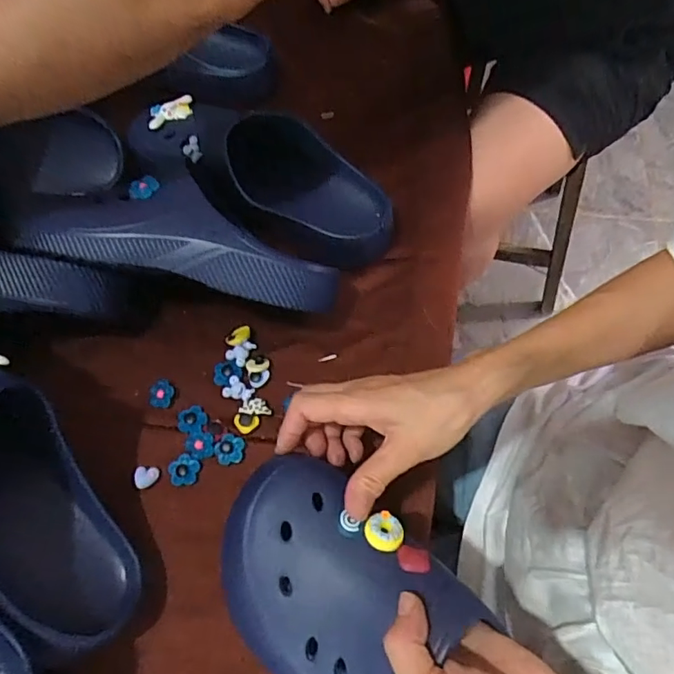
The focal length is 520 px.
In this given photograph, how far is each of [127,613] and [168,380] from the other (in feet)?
0.617

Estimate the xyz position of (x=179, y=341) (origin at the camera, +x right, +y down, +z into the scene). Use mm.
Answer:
(-150, 4, 494)

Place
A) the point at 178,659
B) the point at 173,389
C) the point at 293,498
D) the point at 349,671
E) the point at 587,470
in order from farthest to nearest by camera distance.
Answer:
the point at 173,389
the point at 587,470
the point at 178,659
the point at 293,498
the point at 349,671

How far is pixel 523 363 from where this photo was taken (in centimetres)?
33.5

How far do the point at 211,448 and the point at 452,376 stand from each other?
0.218m

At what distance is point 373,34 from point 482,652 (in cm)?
70.7

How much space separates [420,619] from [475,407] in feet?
0.408

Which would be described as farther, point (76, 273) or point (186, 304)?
point (186, 304)

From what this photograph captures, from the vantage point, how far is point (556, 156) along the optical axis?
2.057 feet

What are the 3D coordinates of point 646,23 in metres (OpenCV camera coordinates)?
(0.373, -0.377, 0.624)

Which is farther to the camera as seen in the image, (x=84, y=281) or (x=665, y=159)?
(x=665, y=159)

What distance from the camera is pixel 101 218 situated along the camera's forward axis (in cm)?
42.2

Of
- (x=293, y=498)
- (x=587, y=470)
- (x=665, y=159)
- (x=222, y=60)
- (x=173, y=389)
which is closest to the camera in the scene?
(x=293, y=498)

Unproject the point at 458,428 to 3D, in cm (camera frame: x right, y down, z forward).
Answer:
(7.7, 5.8, 32.7)

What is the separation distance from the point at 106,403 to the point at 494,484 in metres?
0.370

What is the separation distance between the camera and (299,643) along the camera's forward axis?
12.08 inches

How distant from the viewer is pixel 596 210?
137.2cm

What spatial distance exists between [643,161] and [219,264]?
4.794ft

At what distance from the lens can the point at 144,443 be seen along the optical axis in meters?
0.447

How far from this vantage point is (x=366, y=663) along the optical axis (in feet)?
0.960

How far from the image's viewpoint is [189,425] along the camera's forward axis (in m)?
0.443

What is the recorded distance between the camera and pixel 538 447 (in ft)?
1.653

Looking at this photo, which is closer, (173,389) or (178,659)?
(178,659)
